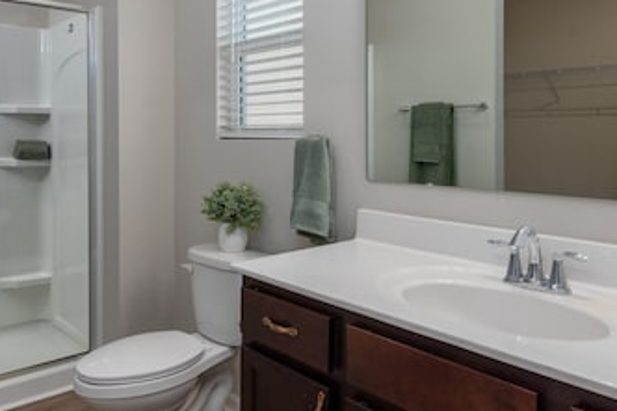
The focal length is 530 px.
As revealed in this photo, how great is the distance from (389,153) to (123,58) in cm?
145

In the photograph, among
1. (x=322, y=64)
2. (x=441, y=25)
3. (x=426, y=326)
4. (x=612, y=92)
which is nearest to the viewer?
(x=426, y=326)

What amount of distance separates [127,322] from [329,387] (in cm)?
162

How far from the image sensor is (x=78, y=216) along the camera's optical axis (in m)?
2.76

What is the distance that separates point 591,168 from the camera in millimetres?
1321

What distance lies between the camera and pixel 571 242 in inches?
52.6

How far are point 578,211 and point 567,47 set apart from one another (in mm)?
409

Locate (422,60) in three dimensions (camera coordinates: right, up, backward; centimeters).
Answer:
(35, 46, -162)

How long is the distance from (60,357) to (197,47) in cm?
171

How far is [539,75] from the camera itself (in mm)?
1387

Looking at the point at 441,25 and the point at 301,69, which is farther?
the point at 301,69

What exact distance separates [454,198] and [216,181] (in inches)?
46.8

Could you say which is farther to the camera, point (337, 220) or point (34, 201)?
point (34, 201)

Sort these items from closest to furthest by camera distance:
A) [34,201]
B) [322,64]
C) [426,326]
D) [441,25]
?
[426,326] → [441,25] → [322,64] → [34,201]

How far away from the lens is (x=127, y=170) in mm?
2491

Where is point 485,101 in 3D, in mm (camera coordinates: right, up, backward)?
(500, 302, -1505)

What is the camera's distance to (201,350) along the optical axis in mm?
1976

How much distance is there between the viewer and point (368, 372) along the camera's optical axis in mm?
1163

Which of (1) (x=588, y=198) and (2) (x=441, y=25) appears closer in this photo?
(1) (x=588, y=198)

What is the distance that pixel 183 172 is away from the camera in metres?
2.60

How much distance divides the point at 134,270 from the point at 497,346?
2.00 m

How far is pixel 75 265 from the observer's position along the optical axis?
9.22ft

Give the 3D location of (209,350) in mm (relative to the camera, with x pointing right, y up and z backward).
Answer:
(-378, -529, -2034)
